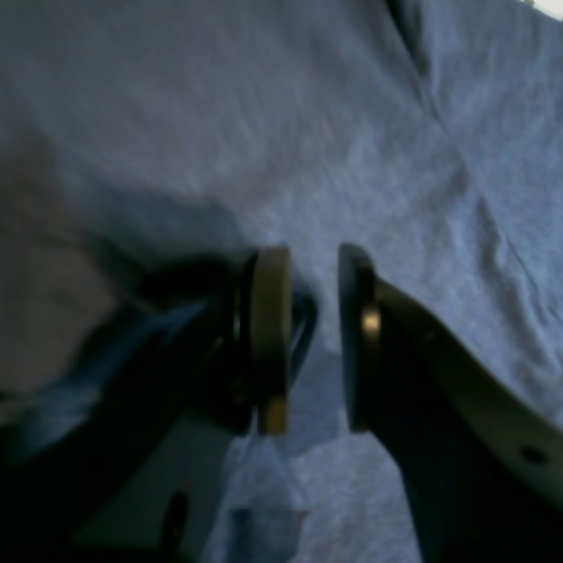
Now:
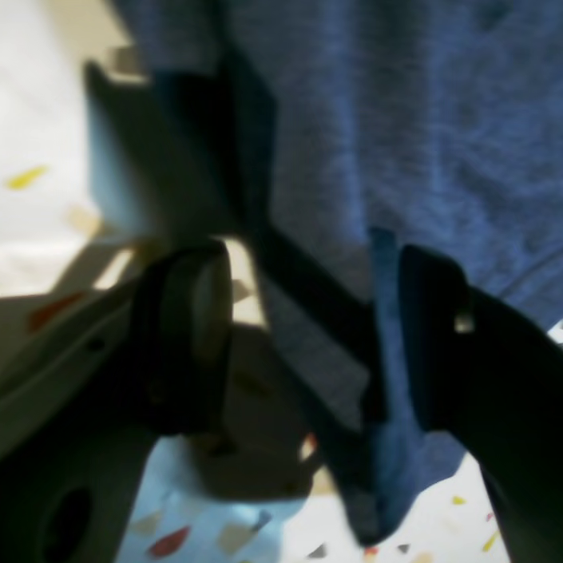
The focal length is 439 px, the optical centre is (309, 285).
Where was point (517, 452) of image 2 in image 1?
on the gripper
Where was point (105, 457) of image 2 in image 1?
on the gripper
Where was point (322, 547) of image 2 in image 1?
out of view
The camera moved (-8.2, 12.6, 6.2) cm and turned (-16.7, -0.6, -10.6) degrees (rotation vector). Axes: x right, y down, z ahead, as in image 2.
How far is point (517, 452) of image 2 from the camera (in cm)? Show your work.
Same point in image 1: it moves with the camera, so can't triangulate
Depth ≈ 7.0 cm
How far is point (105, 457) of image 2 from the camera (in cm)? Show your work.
Same point in image 1: it moves with the camera, so can't triangulate
Depth ≈ 7.4 cm
